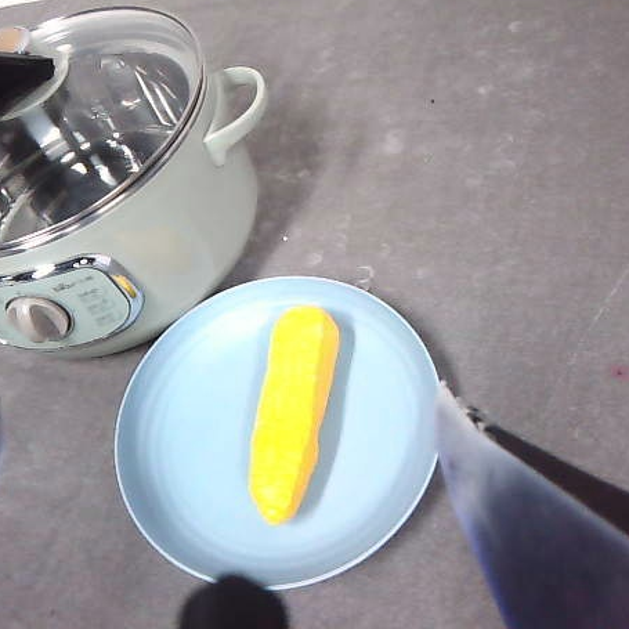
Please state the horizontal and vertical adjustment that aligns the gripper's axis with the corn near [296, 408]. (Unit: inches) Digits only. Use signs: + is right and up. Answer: 1.6, -4.6
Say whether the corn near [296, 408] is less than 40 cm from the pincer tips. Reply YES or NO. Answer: YES
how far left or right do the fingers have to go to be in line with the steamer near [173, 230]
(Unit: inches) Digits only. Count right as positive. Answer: -1.2
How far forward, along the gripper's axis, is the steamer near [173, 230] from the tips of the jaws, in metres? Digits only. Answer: 0.269
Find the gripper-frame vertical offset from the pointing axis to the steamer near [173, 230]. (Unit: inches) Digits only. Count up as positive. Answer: -1.3
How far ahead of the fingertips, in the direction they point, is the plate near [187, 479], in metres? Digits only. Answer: 0.202
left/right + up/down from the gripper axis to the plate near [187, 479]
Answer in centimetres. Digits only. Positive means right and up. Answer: -2.2, -17.2
